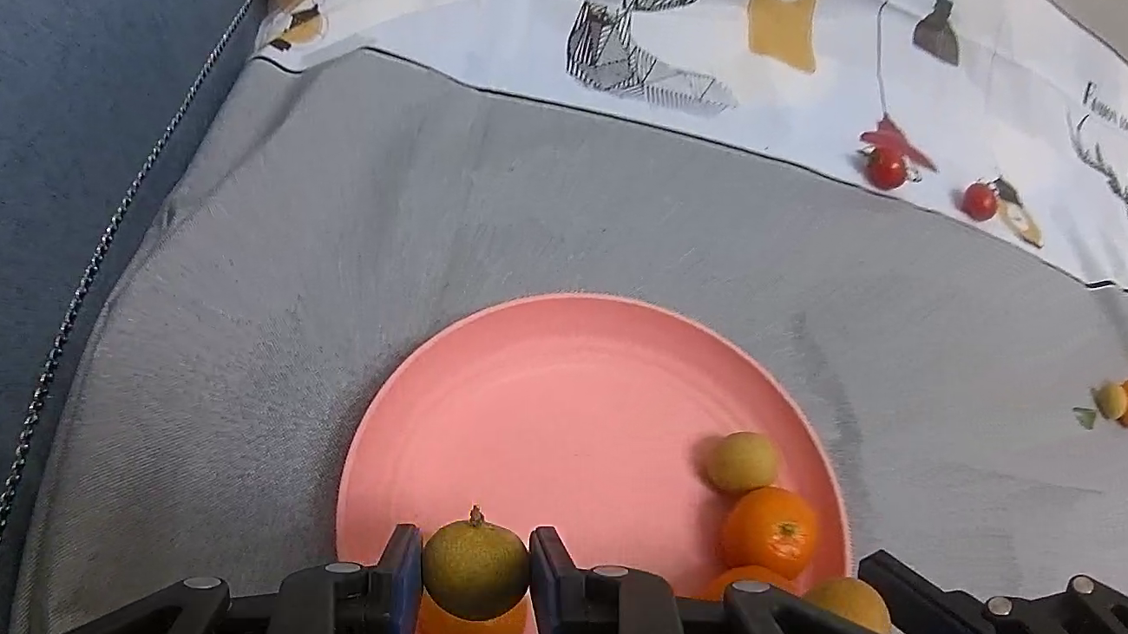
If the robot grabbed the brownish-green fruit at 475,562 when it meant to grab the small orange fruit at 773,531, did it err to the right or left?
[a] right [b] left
[b]
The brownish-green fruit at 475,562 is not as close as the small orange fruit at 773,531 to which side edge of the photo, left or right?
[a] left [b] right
[b]
